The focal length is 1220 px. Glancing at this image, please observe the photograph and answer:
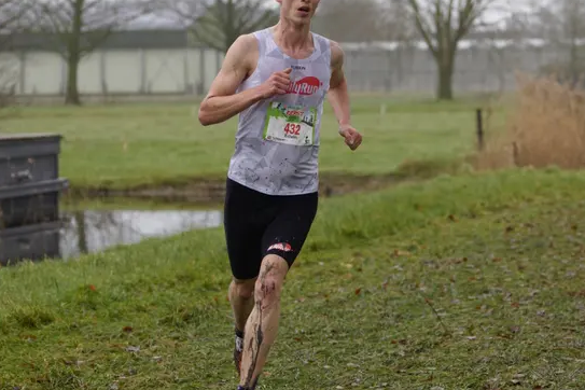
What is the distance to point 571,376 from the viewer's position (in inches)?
264

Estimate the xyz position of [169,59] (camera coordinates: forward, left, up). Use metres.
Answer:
(66.31, 6.70, 7.38)

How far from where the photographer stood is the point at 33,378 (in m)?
7.06

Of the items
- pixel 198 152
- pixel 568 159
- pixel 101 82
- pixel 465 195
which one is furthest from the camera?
pixel 101 82

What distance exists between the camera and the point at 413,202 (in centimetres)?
1637

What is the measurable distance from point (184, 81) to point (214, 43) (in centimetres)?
760

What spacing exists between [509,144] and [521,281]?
38.1 ft

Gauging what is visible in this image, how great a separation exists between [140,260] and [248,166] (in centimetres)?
585

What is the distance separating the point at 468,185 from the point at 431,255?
6.37 m

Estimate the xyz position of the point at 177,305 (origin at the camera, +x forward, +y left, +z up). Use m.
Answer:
(9.42, 0.89, -0.86)

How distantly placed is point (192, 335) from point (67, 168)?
17.2 metres

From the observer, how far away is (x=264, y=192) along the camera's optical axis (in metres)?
6.01

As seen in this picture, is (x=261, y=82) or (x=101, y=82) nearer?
(x=261, y=82)

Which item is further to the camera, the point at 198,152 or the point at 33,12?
the point at 33,12

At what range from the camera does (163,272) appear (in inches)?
429

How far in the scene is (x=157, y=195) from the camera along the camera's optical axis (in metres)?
22.4

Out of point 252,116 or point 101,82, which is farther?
point 101,82

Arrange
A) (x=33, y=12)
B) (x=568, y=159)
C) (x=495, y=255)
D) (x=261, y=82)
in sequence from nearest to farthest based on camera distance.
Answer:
1. (x=261, y=82)
2. (x=495, y=255)
3. (x=568, y=159)
4. (x=33, y=12)

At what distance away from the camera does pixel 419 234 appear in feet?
45.2

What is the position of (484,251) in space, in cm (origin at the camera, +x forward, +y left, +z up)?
(1220, -192, -57)

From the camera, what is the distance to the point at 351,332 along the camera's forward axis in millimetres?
8340

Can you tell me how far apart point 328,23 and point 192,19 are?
18.7 metres

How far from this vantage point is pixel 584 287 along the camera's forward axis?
982cm
